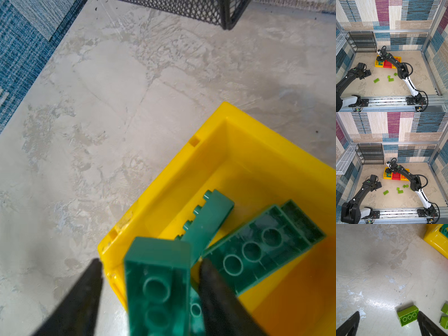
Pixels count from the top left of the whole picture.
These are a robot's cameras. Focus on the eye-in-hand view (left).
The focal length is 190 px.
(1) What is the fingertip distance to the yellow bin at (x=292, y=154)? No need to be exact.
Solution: Straight-line range from the fingertips to the yellow bin at (x=292, y=154): 10cm.
